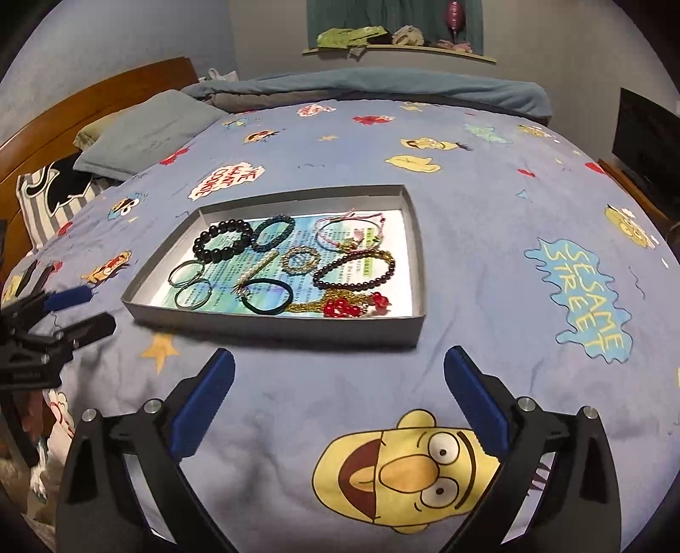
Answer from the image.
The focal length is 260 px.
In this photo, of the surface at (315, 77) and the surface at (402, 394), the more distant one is the surface at (315, 77).
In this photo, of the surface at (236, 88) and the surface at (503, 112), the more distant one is the surface at (236, 88).
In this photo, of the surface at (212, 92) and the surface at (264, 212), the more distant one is the surface at (212, 92).
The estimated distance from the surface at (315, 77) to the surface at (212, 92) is 0.577 metres.
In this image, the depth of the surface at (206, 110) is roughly 0.963 metres.
